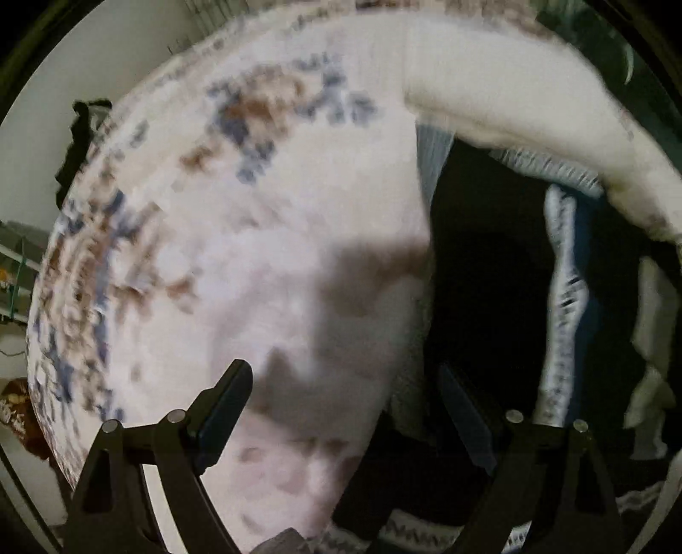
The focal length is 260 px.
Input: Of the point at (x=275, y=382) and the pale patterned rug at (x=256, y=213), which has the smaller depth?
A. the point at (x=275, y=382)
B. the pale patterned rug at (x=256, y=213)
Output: A. the point at (x=275, y=382)
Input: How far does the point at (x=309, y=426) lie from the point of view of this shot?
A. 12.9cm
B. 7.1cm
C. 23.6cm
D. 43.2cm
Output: A. 12.9cm
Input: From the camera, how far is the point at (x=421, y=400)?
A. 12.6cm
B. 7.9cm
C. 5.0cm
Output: A. 12.6cm
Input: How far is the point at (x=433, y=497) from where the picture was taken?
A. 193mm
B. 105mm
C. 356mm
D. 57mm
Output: B. 105mm
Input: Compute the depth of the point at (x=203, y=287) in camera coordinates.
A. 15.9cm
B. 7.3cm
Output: A. 15.9cm
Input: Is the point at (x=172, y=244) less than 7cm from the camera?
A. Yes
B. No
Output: B. No
